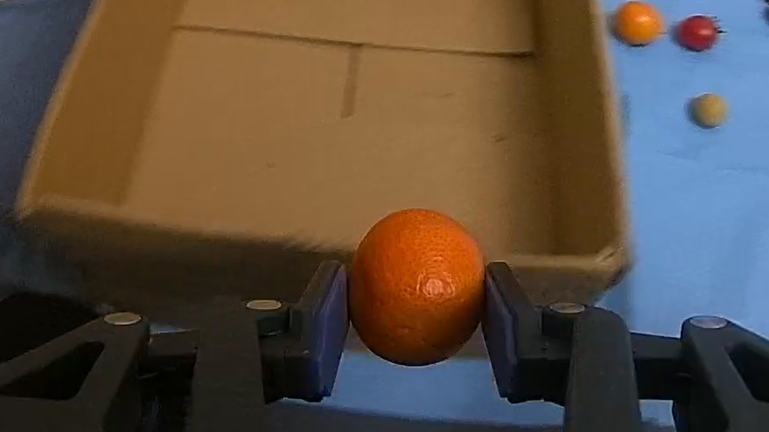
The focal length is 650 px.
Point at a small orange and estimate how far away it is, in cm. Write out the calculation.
Location: (418, 268)
Opposite edges: (415, 209), (415, 364)
Size in the image = 364 - 209 = 155 px
Actual size ≈ 3.5 cm
Distance = focal length · actual size / size in the image = 650 · 3.5 / 155 = 14.7 cm
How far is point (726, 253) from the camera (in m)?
0.411
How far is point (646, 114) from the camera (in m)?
0.476
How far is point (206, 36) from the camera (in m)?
0.452
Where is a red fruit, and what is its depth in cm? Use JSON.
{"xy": [695, 32], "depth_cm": 51.1}
